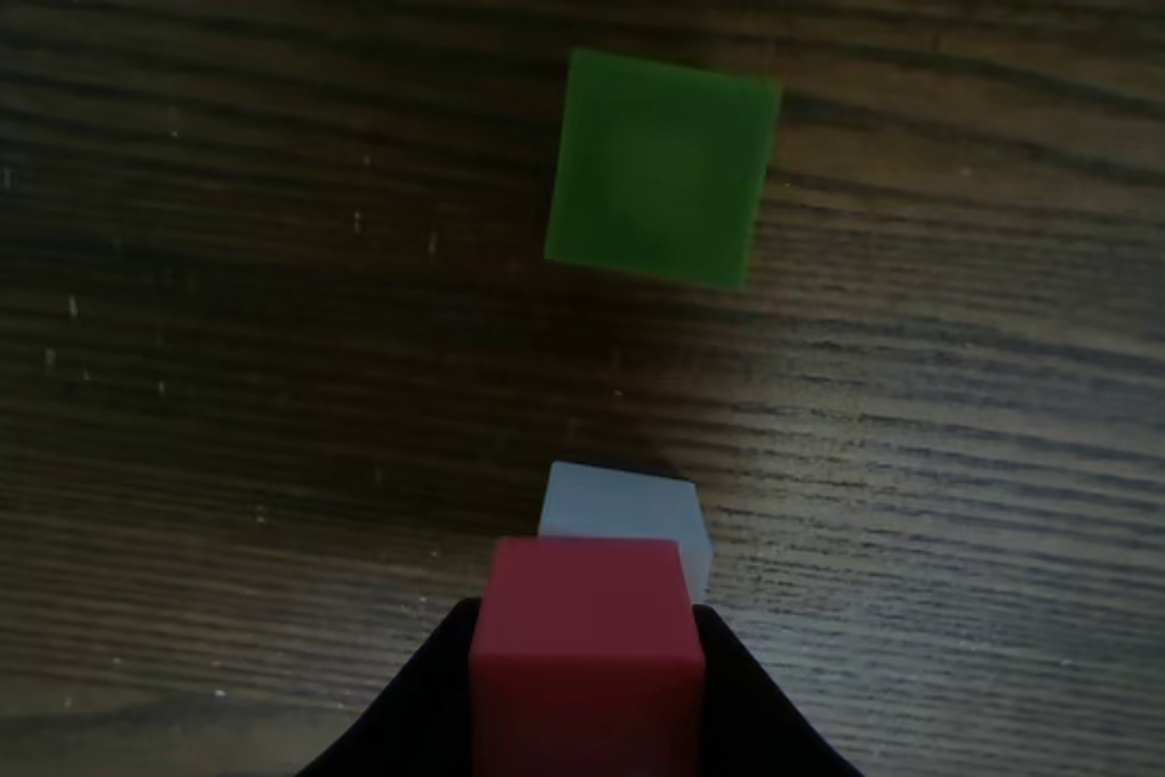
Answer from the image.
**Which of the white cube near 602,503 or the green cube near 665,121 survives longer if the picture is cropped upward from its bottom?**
the green cube

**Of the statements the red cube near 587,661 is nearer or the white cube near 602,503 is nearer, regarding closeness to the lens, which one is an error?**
the white cube is nearer

